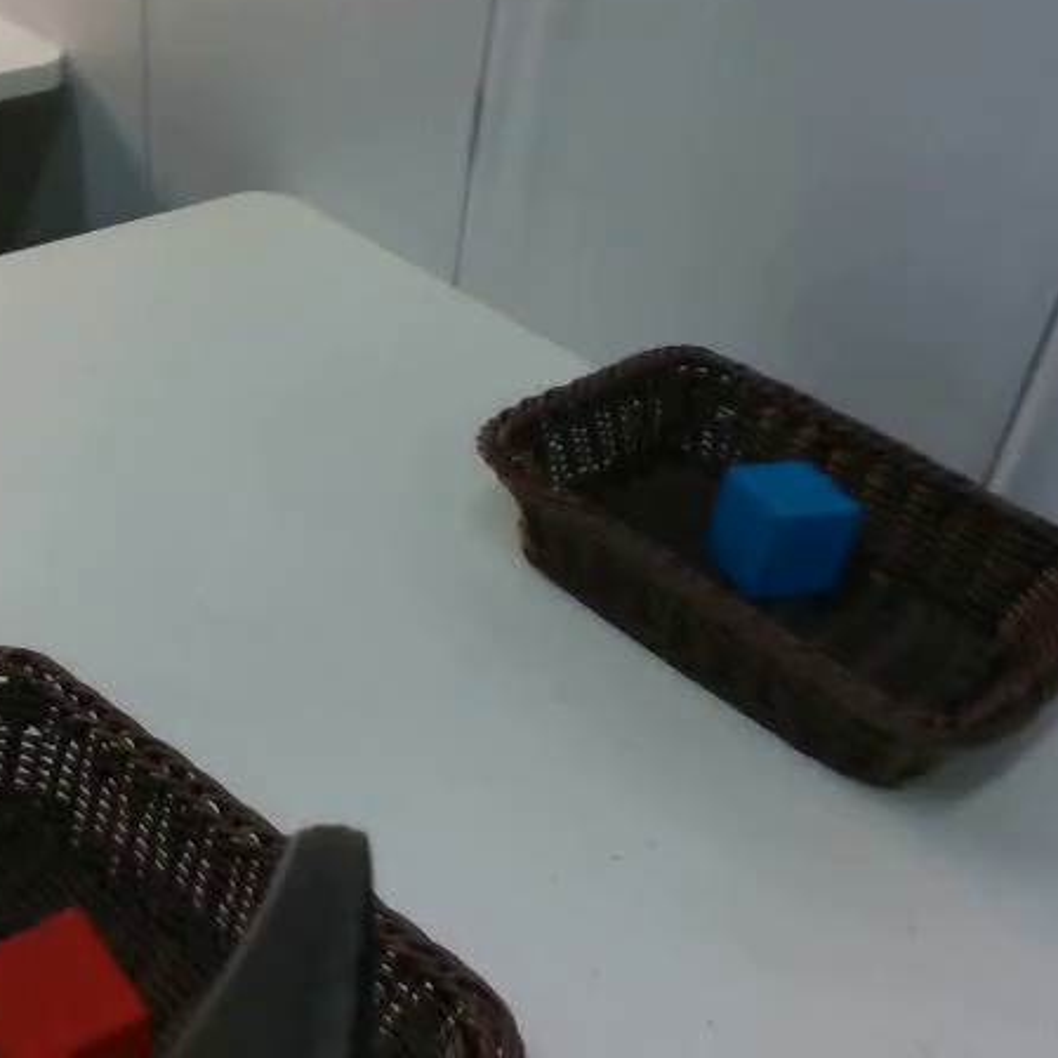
On a centred gripper, which side is a bumper pad against the red cube at pixel <45, 993> least needed, left or right?
Options: right | left
right
Laying a cloth over one half of the frame, right or left, which half leaves the blue cube at pixel <783, 529> uncovered?
Options: left | right
left
If the red cube at pixel <45, 993> and the blue cube at pixel <783, 529> were swept leftward together in the camera's view, which of the blue cube at pixel <783, 529> or the red cube at pixel <45, 993> would be at the back, liable to be bumped from behind?
Options: the blue cube | the red cube
the blue cube
If the gripper ignored the item closer to the image's top edge, which of the blue cube at pixel <783, 529> or the red cube at pixel <45, 993> would it pick?
Options: the blue cube | the red cube
the red cube
